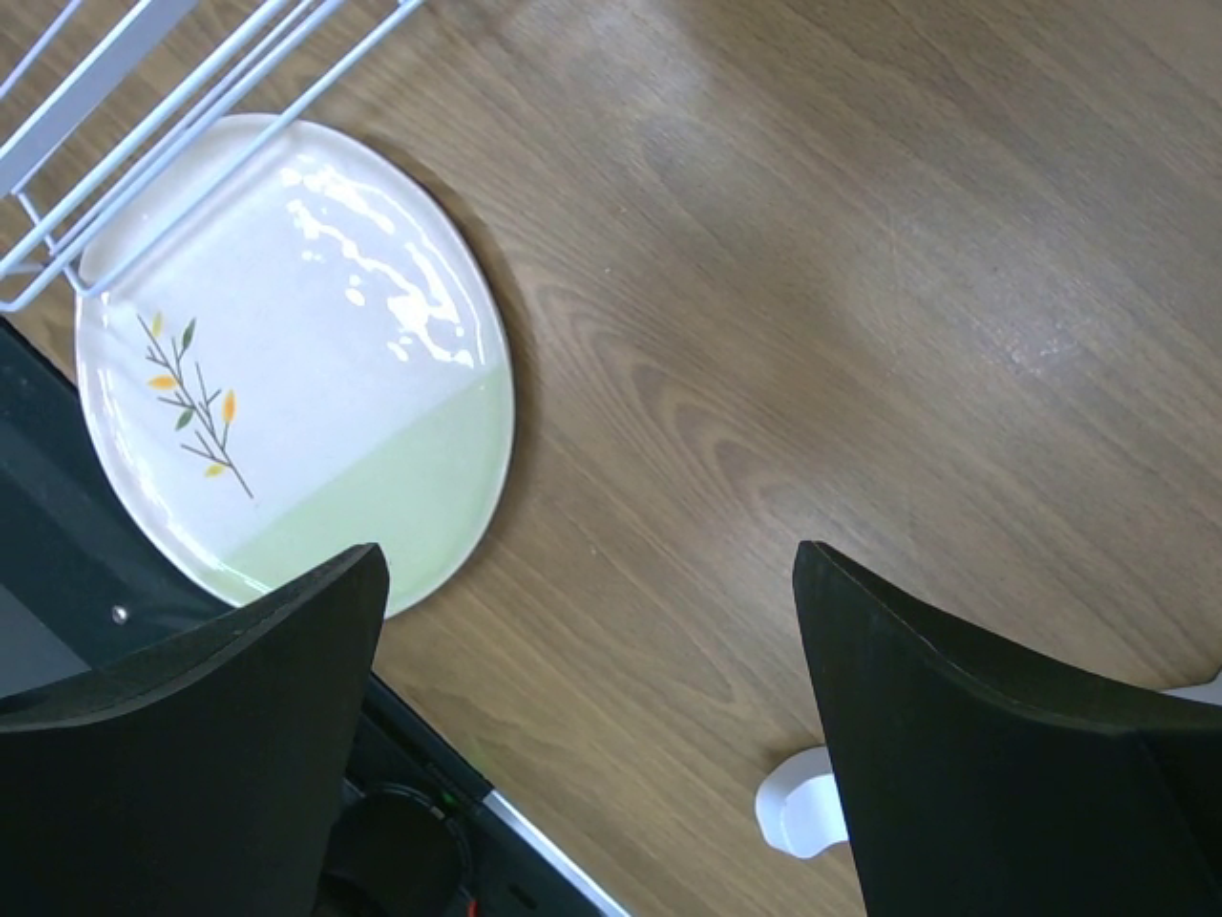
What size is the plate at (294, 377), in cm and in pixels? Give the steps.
Real size: about 18.4 cm
Edges: (176, 228), (456, 570)
Apparent size = sqrt((456 - 176)^2 + (570 - 228)^2) = 442 px
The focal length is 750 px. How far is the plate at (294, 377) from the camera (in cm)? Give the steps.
Distance = focal length * real size / apparent size = 750 * 18.4 / 442 = 31.2 cm
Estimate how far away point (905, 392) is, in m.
0.256
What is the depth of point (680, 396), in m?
0.277
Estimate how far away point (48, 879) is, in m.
0.065
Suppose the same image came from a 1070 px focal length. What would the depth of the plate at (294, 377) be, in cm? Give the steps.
Distance = focal length * real size / apparent size = 1070 * 18.4 / 442 = 44.5 cm
